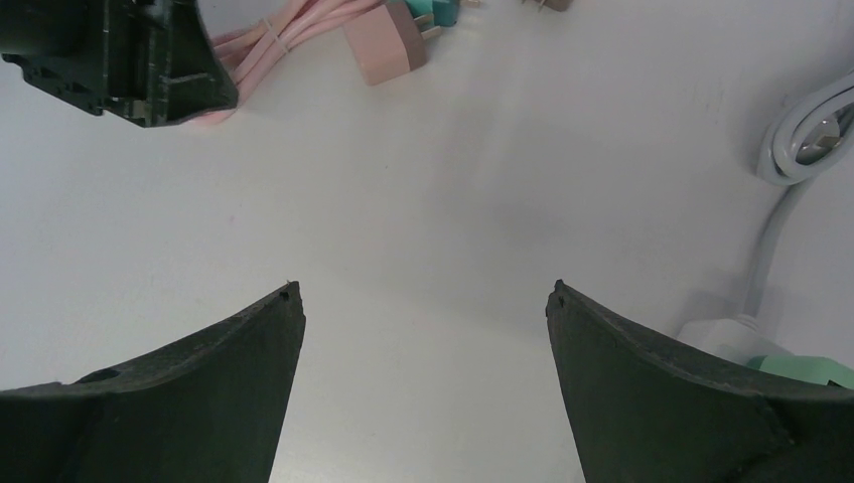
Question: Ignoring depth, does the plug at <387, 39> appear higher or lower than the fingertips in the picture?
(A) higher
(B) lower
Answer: (A) higher

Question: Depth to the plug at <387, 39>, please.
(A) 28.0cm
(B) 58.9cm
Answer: (A) 28.0cm

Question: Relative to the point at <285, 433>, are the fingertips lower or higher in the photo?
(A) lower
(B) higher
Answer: (B) higher

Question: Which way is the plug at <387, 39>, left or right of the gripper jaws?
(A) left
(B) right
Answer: (A) left

